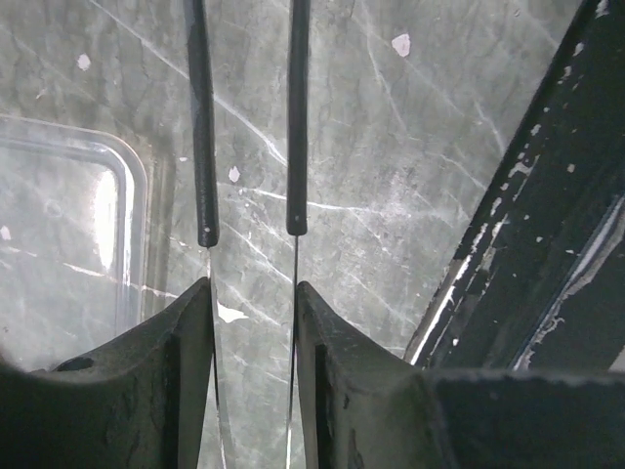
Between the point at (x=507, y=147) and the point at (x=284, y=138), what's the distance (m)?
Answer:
About 0.117 m
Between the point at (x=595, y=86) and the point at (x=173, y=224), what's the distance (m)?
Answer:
About 0.230 m
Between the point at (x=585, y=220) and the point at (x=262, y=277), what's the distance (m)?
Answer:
About 0.183 m
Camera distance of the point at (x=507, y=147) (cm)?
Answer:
About 23.1 cm
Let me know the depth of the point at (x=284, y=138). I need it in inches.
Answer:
About 8.8 in
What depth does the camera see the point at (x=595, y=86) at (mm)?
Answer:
About 221 mm
